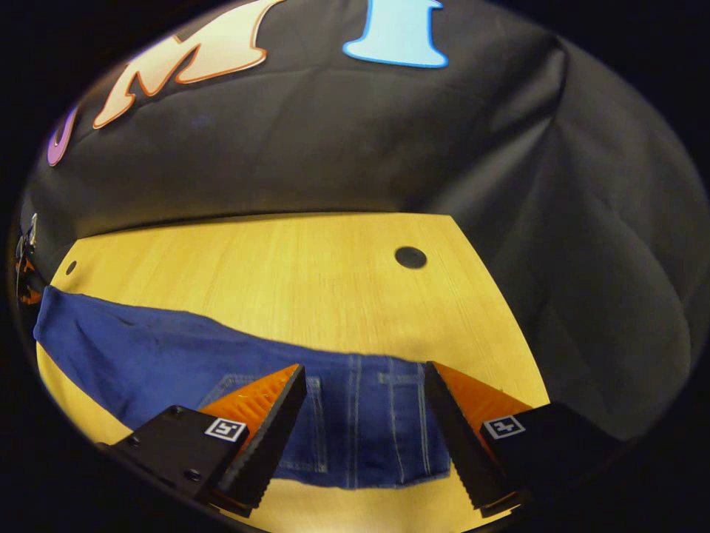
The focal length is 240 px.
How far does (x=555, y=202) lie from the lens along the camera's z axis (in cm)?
42.1

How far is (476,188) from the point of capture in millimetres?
461

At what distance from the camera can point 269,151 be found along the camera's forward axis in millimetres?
333

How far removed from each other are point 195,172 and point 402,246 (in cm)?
40.3

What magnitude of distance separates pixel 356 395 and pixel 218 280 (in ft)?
0.892

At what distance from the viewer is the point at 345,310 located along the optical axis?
0.297 meters

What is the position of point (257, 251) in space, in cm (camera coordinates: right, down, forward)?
(-16.2, -2.9, 37.2)

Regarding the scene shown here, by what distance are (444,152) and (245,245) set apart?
1.361 feet

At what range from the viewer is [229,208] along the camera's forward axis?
0.394m

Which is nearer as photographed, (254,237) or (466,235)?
(254,237)

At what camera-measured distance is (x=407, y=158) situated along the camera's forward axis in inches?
15.10

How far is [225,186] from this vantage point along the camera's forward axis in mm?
360

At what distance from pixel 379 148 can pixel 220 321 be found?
39.2cm

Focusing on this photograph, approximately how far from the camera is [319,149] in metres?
0.349

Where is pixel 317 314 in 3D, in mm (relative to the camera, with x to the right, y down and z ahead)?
(-47, 69, 289)

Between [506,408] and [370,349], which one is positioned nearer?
[506,408]

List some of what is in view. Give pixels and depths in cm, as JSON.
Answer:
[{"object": "jeans", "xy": [188, 363], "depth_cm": 20.2}, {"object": "yellow table", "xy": [307, 281], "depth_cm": 32.9}]

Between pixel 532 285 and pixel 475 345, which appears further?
pixel 532 285
